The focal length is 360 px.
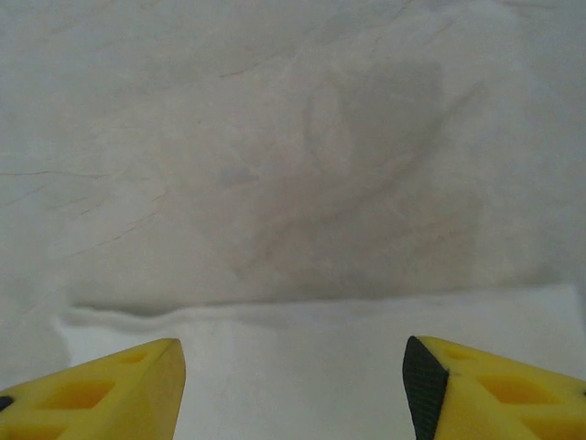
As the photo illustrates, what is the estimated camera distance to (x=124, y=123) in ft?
0.402

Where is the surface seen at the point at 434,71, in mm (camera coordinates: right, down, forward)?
(39, -40, 96)

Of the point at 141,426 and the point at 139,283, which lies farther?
the point at 139,283

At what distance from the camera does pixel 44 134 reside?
13.2 cm

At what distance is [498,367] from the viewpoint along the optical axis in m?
0.072

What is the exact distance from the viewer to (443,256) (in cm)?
11.0

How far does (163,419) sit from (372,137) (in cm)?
9.0

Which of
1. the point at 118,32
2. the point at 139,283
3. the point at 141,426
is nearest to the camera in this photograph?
the point at 141,426

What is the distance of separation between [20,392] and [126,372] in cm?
1.8

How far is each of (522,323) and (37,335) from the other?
197 millimetres

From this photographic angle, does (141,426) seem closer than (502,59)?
Yes

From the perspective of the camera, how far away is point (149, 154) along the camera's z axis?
0.406ft

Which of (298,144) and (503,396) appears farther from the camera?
(298,144)

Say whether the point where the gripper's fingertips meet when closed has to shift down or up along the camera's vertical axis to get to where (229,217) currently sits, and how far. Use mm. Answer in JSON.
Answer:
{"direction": "up", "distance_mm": 36}

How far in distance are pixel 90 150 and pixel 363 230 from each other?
10.0 centimetres

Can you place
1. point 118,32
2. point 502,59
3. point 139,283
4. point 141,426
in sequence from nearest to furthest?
point 141,426
point 502,59
point 118,32
point 139,283

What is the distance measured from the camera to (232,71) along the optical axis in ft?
0.357

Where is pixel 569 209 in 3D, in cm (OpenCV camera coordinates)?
(7.7, -0.3, 9.8)

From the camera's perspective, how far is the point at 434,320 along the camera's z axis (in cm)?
11.6

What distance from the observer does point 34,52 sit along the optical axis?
0.404 ft

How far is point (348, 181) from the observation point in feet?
0.361

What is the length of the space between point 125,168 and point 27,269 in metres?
0.073

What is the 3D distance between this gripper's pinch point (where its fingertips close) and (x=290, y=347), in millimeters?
42

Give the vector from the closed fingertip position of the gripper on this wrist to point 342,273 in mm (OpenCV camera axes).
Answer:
(16, -18, 27)

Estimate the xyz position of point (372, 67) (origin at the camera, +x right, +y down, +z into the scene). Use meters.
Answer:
(0.023, -0.043, 0.099)

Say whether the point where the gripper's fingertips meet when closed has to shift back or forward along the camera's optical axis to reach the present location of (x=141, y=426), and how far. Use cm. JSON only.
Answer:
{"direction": "back", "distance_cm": 2.3}
